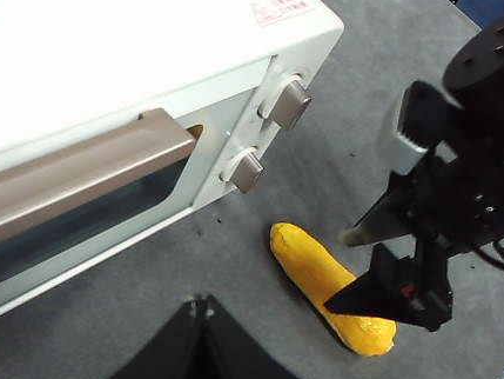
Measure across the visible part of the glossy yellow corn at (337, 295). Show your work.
Actual size: about 13.5 cm
Edges: (276, 224), (386, 352)
Apparent size = sqrt((386 - 276)^2 + (352 - 224)^2) = 169 px
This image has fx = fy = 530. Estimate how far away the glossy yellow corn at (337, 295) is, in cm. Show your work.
Depth = focal length * actual size / apparent size = 530 * 13.5 / 169 = 42.3 cm
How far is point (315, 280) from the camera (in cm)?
44.1
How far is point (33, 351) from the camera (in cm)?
36.7
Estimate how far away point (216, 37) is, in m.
0.283
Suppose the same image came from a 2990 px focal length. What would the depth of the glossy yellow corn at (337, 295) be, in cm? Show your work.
Depth = focal length * actual size / apparent size = 2990 * 13.5 / 169 = 238.8 cm
